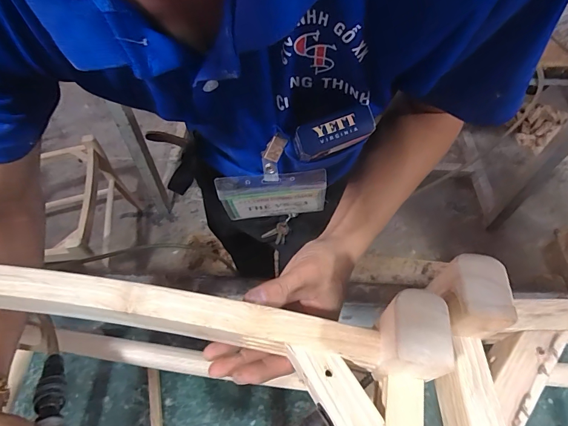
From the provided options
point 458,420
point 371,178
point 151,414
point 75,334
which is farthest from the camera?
point 151,414

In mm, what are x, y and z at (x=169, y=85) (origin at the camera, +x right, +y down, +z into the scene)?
(-81, -90, 250)

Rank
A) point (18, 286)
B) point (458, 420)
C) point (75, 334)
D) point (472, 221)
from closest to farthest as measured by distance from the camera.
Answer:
point (458, 420) < point (18, 286) < point (75, 334) < point (472, 221)

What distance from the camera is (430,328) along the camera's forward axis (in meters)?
0.195

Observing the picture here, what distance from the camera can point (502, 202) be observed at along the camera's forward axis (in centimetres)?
157.2

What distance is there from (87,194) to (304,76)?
1.140 metres

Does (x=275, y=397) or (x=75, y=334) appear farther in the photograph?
(x=275, y=397)

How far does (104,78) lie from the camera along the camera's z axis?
0.873 ft

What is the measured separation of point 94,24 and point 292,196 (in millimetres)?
214

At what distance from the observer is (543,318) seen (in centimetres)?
23.8

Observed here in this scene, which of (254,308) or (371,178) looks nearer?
(254,308)

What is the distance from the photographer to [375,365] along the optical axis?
22.9cm

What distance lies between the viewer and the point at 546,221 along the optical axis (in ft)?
5.289

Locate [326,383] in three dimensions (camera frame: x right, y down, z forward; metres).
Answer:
(0.026, 0.105, 0.218)

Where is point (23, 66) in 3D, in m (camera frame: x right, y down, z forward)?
(-0.180, -0.101, 0.245)

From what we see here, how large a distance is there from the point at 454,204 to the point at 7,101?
1.816 metres

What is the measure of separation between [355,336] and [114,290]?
168 millimetres

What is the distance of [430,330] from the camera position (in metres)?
0.195

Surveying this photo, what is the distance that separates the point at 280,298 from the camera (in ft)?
0.871

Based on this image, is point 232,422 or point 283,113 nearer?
point 283,113

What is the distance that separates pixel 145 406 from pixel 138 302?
0.441 m

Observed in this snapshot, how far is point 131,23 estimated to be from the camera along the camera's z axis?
7.45 inches

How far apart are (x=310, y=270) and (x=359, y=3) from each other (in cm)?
17.9
